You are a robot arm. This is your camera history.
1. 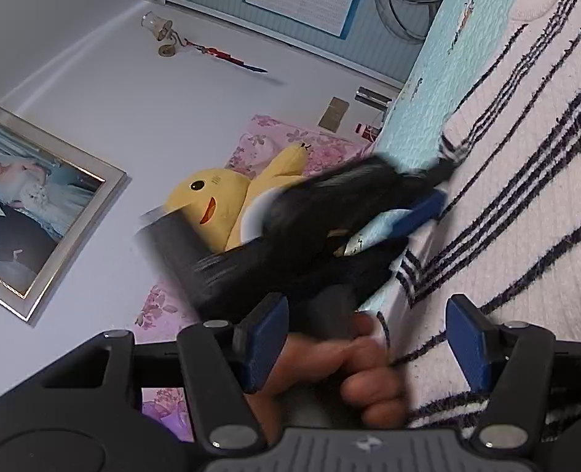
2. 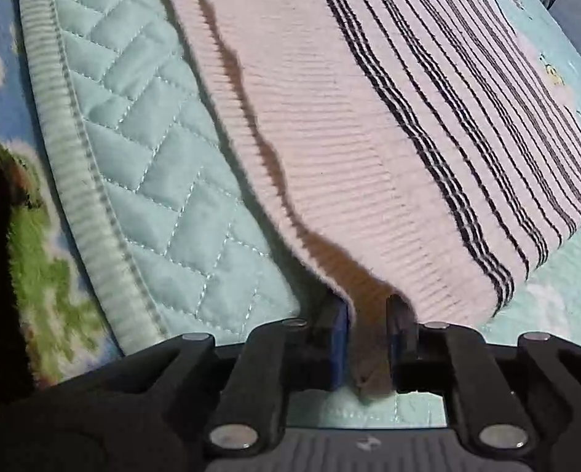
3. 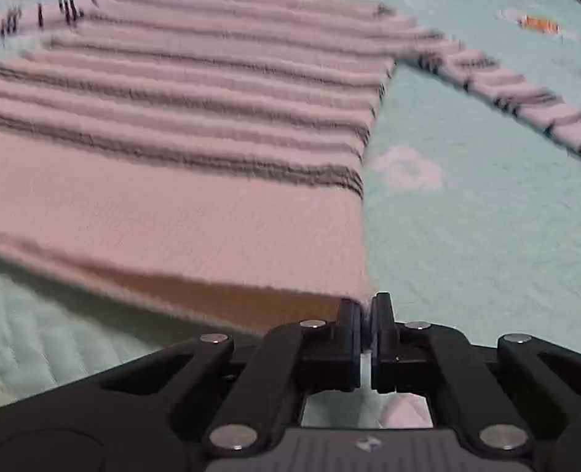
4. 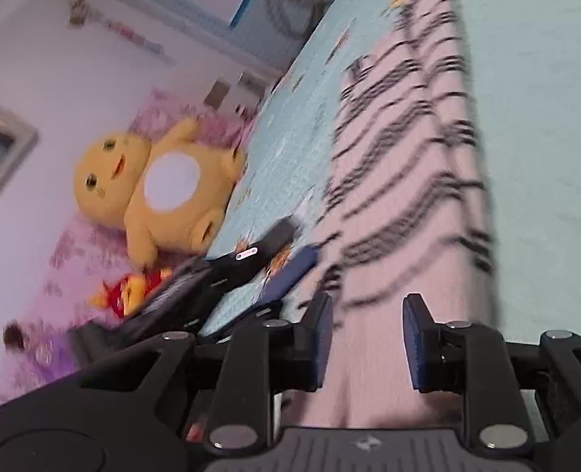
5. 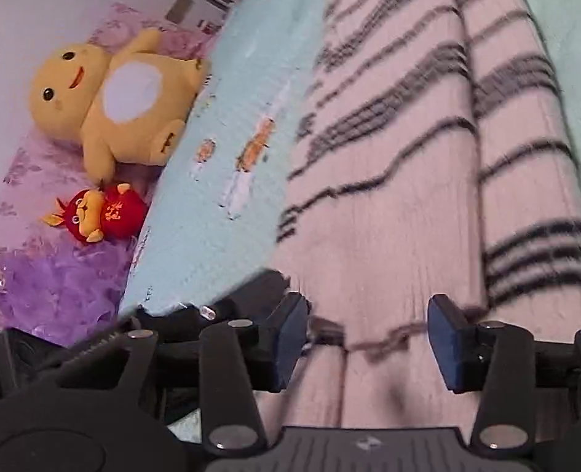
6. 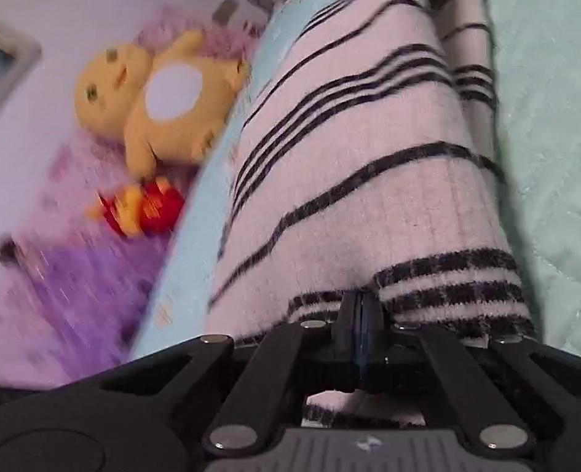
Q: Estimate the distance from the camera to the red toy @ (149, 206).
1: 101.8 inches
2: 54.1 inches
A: 2
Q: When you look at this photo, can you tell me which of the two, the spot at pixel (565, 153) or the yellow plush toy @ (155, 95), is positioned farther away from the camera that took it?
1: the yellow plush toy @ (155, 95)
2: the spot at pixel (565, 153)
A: 1
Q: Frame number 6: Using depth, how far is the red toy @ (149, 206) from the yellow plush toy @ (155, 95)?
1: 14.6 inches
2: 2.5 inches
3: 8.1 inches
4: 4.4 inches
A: 1
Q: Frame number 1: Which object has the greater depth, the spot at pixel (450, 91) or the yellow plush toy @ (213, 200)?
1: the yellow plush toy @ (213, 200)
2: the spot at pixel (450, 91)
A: 1
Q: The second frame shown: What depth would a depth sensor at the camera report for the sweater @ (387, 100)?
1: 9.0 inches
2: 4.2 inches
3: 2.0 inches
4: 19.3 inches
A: 1
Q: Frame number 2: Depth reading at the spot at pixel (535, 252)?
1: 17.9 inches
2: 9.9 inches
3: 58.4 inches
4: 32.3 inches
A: 2
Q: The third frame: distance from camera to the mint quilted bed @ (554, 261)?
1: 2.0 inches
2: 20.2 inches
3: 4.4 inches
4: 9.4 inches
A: 4
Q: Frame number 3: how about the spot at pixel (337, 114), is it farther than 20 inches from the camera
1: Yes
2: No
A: 2
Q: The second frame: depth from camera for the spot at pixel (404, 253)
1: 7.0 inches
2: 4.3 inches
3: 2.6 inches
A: 1
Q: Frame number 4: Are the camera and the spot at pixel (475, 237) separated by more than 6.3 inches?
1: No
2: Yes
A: 2
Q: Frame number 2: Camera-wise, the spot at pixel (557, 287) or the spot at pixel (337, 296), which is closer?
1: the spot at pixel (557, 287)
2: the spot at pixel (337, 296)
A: 2
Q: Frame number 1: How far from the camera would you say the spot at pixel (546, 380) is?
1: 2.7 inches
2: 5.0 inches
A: 1
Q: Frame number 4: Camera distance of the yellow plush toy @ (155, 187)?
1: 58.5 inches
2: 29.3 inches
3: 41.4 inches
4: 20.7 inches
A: 1
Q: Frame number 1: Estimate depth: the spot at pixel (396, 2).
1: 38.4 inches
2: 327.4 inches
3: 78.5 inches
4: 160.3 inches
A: 3
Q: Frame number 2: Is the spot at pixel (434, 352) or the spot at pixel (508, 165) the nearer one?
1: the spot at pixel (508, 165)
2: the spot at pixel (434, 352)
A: 2
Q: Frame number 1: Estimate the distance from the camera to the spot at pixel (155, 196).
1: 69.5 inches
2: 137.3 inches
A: 1
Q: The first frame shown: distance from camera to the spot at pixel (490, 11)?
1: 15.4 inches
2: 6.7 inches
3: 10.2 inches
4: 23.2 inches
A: 1
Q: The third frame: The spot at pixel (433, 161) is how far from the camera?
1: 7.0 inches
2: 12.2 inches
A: 2
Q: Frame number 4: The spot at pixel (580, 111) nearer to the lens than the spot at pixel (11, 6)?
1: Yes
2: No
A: 1
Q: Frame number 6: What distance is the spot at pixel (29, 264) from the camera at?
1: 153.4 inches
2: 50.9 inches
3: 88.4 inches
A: 2
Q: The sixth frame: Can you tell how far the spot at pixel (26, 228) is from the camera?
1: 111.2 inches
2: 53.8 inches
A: 2
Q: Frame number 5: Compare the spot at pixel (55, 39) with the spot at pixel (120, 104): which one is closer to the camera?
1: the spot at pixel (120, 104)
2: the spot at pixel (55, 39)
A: 1
